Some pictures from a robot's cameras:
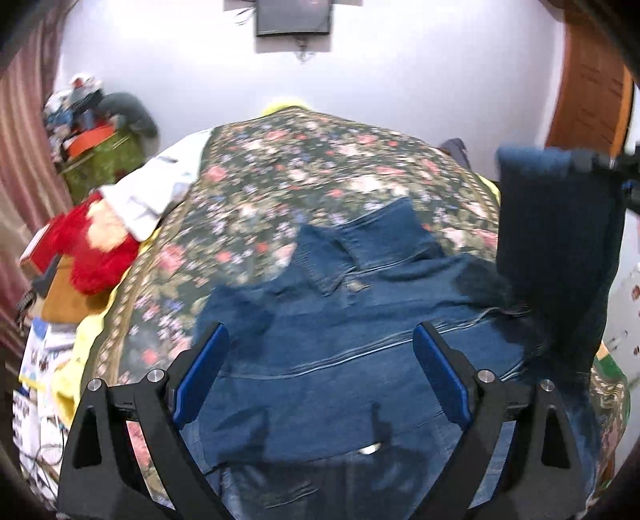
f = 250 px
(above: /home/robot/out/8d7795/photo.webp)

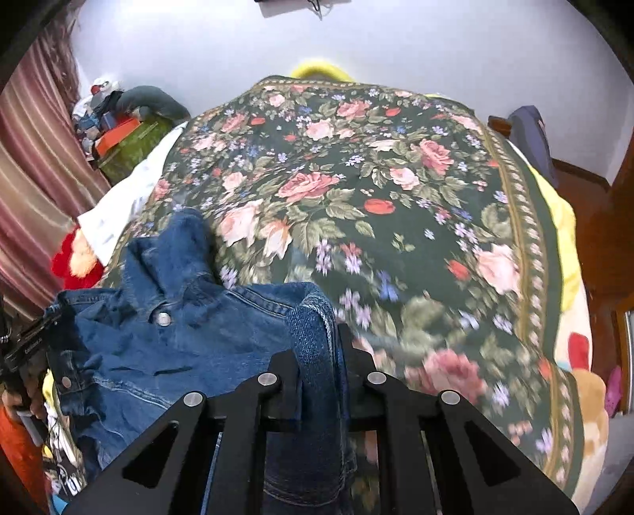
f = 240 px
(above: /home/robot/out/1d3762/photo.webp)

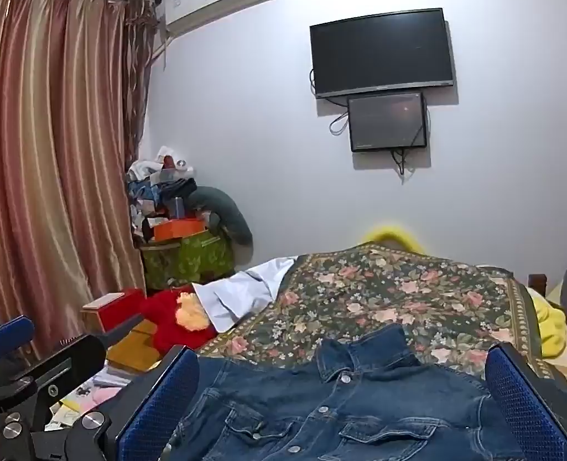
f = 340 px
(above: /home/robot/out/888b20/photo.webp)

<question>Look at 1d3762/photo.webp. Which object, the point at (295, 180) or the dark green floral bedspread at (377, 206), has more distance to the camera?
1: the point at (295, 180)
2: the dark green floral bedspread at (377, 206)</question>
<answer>1: the point at (295, 180)</answer>
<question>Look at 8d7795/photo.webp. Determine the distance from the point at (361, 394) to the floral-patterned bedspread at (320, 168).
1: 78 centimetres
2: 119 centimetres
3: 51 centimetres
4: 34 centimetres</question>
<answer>3: 51 centimetres</answer>
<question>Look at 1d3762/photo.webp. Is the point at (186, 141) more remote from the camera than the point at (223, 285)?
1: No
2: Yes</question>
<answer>2: Yes</answer>
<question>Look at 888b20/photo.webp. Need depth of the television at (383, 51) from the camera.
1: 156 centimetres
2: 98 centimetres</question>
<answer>1: 156 centimetres</answer>
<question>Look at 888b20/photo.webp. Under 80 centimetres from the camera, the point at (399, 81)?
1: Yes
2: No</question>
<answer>2: No</answer>
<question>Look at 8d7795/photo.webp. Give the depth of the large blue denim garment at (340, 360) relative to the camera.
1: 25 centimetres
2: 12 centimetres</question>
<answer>1: 25 centimetres</answer>
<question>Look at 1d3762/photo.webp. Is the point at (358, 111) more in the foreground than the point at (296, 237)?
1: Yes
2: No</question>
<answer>2: No</answer>
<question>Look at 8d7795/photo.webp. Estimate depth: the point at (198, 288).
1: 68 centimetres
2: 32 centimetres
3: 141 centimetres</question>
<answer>2: 32 centimetres</answer>
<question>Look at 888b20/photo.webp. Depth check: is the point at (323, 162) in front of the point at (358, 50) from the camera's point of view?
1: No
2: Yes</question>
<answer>1: No</answer>
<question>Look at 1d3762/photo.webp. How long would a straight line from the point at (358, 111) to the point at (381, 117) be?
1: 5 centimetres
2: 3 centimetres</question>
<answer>1: 5 centimetres</answer>
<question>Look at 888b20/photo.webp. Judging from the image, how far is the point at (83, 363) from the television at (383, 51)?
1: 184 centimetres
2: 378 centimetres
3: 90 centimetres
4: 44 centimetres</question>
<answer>1: 184 centimetres</answer>
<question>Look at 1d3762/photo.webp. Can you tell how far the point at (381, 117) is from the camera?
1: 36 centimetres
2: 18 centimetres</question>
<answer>1: 36 centimetres</answer>
